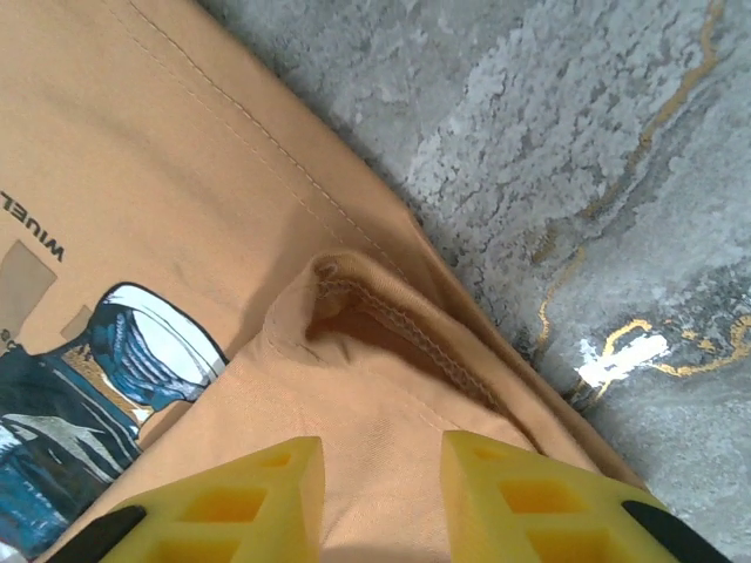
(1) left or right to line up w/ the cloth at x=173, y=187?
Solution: left
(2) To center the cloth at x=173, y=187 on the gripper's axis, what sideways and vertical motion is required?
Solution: left: 56 mm, up: 43 mm
